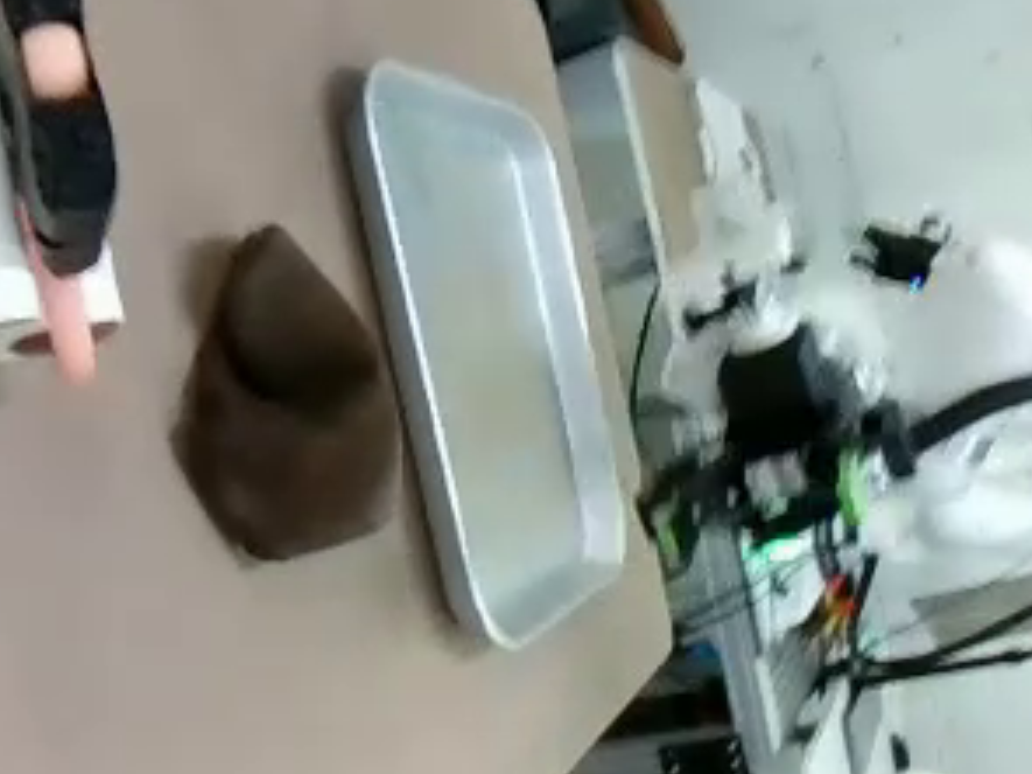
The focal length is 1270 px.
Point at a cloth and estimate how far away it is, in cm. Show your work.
Pixel: (281, 397)
Edges: (234, 250), (320, 553)
Size in pixels = sqrt((320 - 234)**2 + (553 - 250)**2) = 315 px
Physical size ~ 14.6 cm
Depth = focal length * physical size / size in pixels = 1270 * 14.6 / 315 = 58.9 cm
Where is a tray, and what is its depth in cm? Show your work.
Pixel: (495, 355)
Edges: (438, 74), (558, 622)
Size in pixels = sqrt((558 - 438)**2 + (622 - 74)**2) = 561 px
Physical size ~ 36.7 cm
Depth = focal length * physical size / size in pixels = 1270 * 36.7 / 561 = 83.1 cm
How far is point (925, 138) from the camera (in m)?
3.271
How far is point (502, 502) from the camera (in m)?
0.831
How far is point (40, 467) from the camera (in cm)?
45.5
